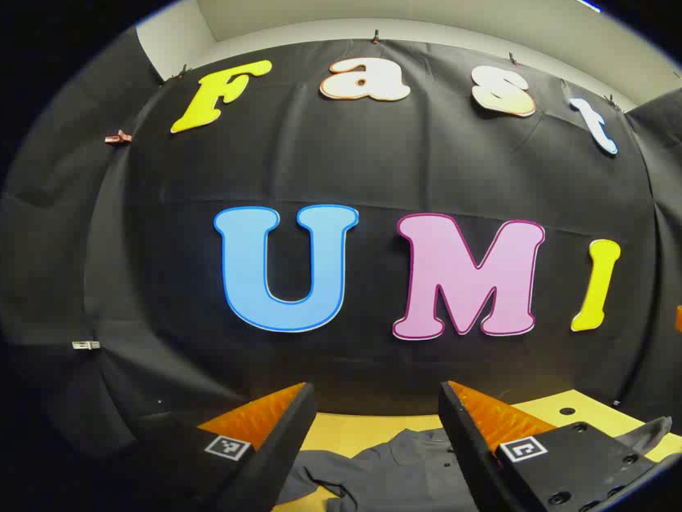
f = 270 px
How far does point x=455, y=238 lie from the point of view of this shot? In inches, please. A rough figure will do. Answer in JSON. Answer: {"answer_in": 20}
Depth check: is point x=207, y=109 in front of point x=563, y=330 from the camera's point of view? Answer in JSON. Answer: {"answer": false}
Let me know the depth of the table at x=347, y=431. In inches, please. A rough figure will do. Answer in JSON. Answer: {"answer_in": 20}
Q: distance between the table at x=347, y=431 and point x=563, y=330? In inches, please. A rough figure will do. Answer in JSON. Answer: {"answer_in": 26}
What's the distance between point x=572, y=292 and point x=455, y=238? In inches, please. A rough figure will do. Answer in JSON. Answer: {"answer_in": 15}
